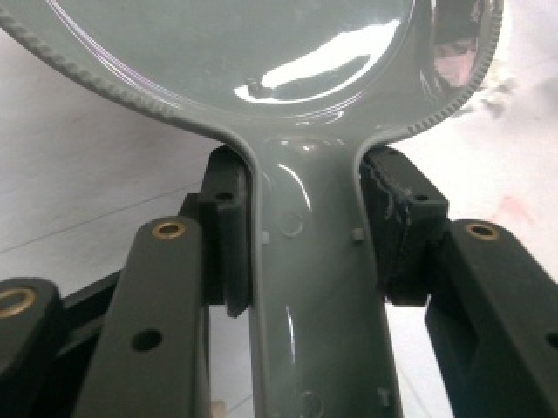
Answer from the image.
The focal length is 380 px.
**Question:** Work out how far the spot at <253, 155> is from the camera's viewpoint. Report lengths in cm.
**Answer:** 9.9 centimetres

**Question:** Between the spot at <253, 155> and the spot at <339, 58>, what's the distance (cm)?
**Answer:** 6.8 centimetres

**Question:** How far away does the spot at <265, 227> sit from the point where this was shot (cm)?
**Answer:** 9.5 centimetres

